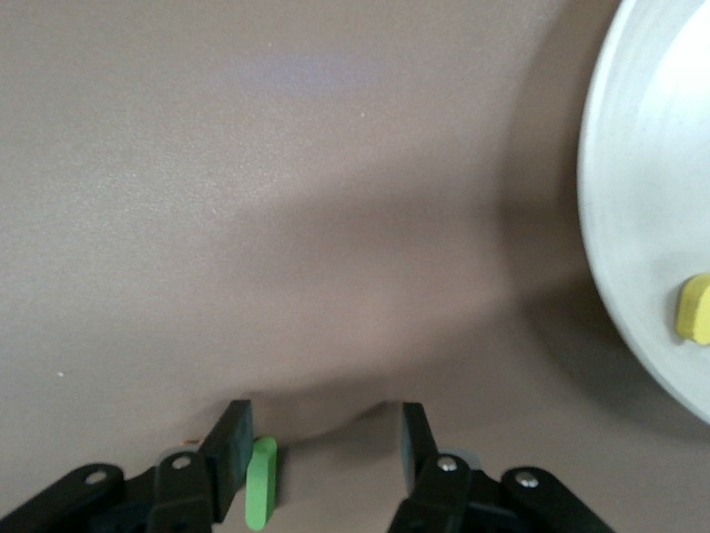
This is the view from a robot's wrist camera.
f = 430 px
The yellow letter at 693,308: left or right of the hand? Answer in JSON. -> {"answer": "right"}
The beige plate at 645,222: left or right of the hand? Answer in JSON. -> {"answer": "right"}
